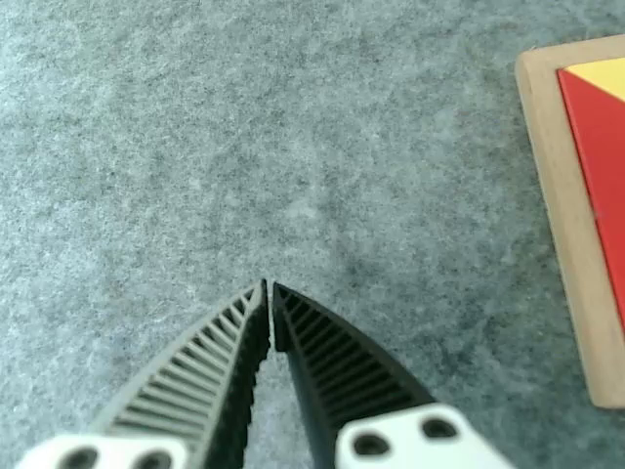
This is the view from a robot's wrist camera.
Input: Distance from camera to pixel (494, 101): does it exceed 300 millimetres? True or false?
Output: False
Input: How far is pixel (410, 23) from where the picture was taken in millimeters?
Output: 166 millimetres
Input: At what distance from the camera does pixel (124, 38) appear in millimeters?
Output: 189 millimetres
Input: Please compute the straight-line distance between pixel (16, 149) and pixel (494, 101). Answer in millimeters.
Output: 185 millimetres
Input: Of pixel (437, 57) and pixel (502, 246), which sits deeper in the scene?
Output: Pixel (437, 57)
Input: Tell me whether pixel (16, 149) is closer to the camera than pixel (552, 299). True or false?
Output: False
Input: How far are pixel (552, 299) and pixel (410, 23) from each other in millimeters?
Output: 110 millimetres
